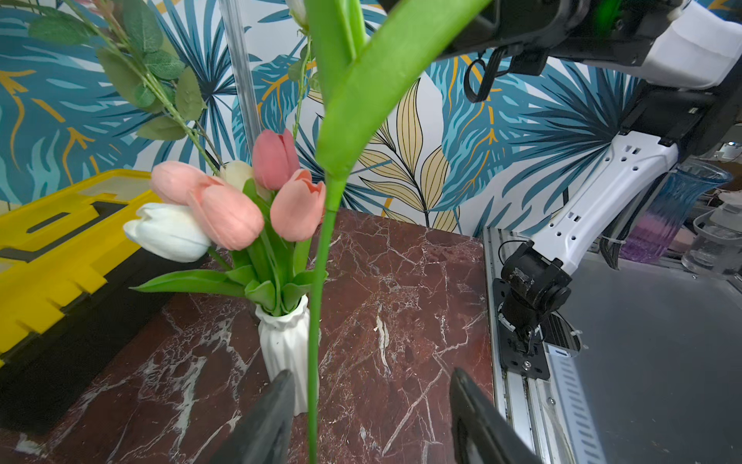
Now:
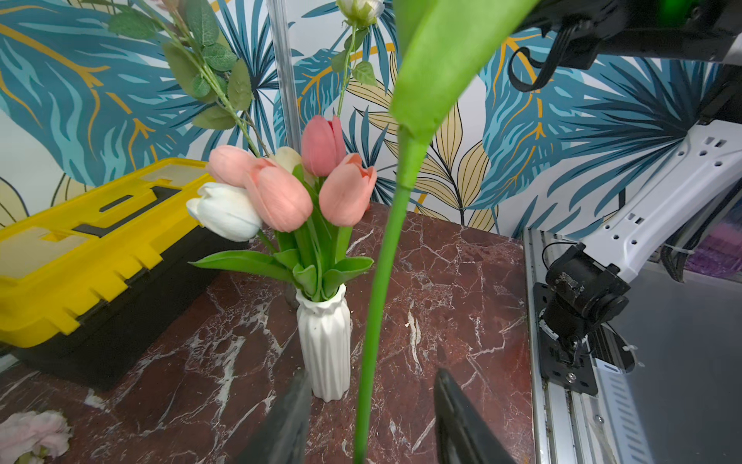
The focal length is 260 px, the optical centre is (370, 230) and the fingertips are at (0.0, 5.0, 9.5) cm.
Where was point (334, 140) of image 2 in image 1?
[286, 154]
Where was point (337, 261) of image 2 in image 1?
[295, 274]
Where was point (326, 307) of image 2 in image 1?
[288, 321]
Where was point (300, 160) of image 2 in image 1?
[252, 174]
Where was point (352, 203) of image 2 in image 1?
[302, 219]
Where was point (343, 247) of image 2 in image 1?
[302, 259]
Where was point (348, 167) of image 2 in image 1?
[296, 184]
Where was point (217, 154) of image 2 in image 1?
[160, 170]
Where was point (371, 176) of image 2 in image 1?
[320, 191]
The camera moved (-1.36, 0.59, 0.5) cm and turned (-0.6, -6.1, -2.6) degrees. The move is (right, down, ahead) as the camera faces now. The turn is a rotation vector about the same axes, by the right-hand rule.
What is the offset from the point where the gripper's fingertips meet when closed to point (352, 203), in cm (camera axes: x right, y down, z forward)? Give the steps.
Same point in image 1: (302, 219)
Lens distortion: small
Corrected for the turn = (302, 219) rotated by (0.6, 6.1, 2.6) degrees = (331, 214)
Shift in x = 331 − 352 = -21 px
Pixels from centre = 331 − 370 = -39 px
Depth = (focal length × move right − pixels from centre × move ahead) ÷ shift = (260 × (-1.36) − (-39) × 0.5) ÷ (-21) = (-353.6 − (-19.5)) ÷ (-21) = -334.1 ÷ (-21) = 15.9 cm
Right of the camera = (x − centre x) × depth ÷ focal length = (352 − 370) × 15.9 ÷ 260 = -1.1 cm
Down from the camera = (y − centre y) × depth ÷ focal length = (203 − 230) × 15.9 ÷ 260 = -1.7 cm
Offset = (right, down, depth) − fingertips = (-1.1, -1.7, 15.9) − (0.0, 5.0, 9.5) = (-1.1, -6.7, 6.4) cm
Is that point where the fingertips would close? no
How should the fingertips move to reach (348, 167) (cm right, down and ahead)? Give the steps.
Same point in image 1: (296, 184)
Lens distortion: small
Corrected for the turn = (296, 184) rotated by (0.6, 6.1, 2.6) degrees = (327, 180)
Shift in x = 327 − 348 = -21 px
Pixels from centre = 327 − 370 = -43 px
Depth = (focal length × move right − pixels from centre × move ahead) ÷ shift = (260 × (-1.36) − (-43) × 0.5) ÷ (-21) = (-353.6 − (-21.5)) ÷ (-21) = -332.1 ÷ (-21) = 15.8 cm
Right of the camera ≈ -1.4 cm
Down from the camera ≈ -3.6 cm
Offset = (right, down, depth) − fingertips = (-1.4, -3.6, 15.8) − (0.0, 5.0, 9.5) = (-1.4, -8.6, 6.3) cm
Is that point where the fingertips would close? no
